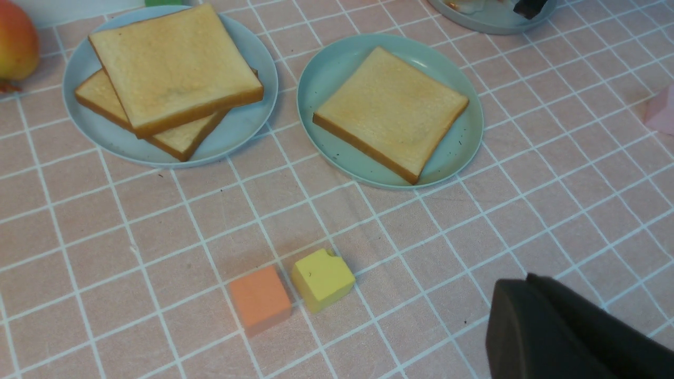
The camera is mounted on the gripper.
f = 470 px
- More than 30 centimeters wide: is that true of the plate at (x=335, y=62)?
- no
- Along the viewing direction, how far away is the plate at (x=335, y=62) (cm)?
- The depth is 50.9 centimeters.
